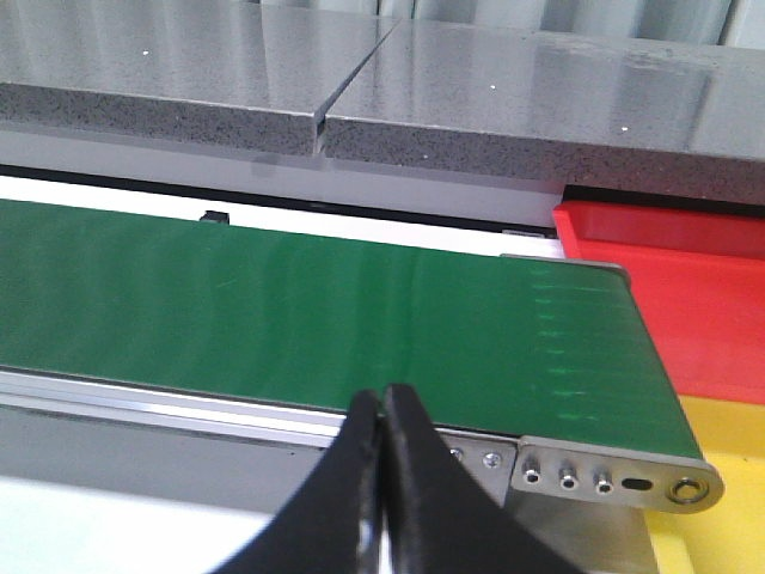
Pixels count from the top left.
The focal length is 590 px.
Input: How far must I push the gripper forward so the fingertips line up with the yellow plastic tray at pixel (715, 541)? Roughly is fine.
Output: 12cm.
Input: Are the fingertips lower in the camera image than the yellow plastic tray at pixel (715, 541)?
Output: No.
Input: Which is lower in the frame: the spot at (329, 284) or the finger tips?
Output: The finger tips.
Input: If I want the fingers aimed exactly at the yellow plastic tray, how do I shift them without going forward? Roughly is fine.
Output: Right 16cm, down 15cm.
